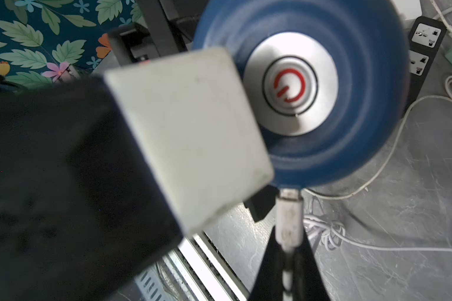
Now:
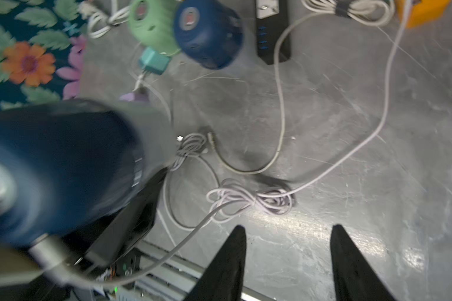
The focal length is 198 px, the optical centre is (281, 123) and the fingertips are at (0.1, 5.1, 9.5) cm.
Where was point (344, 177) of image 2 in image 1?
[397, 257]
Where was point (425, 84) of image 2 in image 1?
out of view
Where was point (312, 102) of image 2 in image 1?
[402, 172]
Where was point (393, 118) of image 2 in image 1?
out of view
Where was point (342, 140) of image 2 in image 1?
[413, 225]
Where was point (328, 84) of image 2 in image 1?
[425, 166]
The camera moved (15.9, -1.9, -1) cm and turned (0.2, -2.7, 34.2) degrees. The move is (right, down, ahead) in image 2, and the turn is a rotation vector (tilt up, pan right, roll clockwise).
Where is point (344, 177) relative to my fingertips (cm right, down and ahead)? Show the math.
In image 1: (397, 257)
Lens distortion: small
With the camera's turn undone = (397, 257) rotated by (-0.2, 2.7, -34.2) degrees = (468, 168)
Parallax in x = 468 − 344 = 124 px
Pixels from centre = 468 − 281 = 187 px
Depth = (focal length × move right − pixels from centre × move ahead) / parallax = (198 × 15.9 − 187 × (-1)) / 124 = (3148.2 − (-187)) / 124 = 3335.2 / 124 = 26.9 cm
Right of the camera ≈ 8.4 cm
Down from the camera ≈ 6.9 cm
Offset = (right, down, depth) − fingertips = (8.4, 6.9, 26.9) − (0.1, 5.1, 9.5) = (8.3, 1.8, 17.4) cm
Between the fingers? no
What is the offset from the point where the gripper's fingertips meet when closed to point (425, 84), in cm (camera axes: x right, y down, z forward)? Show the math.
In image 1: out of view, so can't triangulate
Estimated depth ≈ 25.2 cm
Right of the camera ≈ 18.1 cm
Down from the camera ≈ -4.6 cm
Offset = (right, down, depth) − fingertips = (18.1, -4.6, 25.2) − (0.1, 5.1, 9.5) = (18.0, -9.7, 15.7) cm
Between the fingers? no
